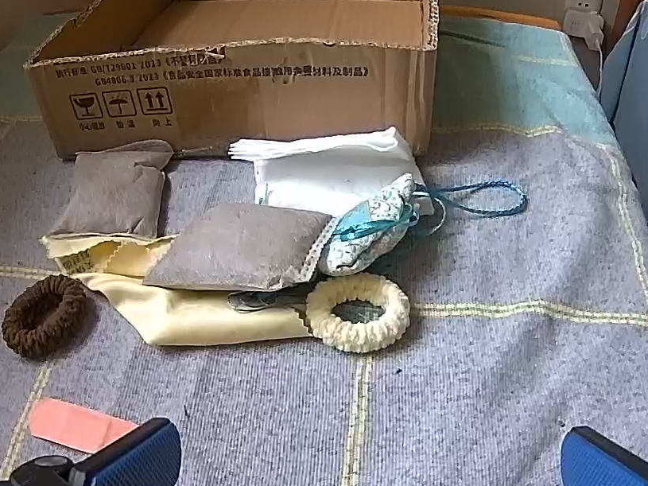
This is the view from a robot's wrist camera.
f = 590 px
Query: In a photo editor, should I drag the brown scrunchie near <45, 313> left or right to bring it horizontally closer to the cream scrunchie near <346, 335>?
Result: right
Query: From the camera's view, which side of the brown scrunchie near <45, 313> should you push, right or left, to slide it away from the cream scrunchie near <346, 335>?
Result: right
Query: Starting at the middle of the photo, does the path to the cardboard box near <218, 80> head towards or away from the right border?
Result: away from
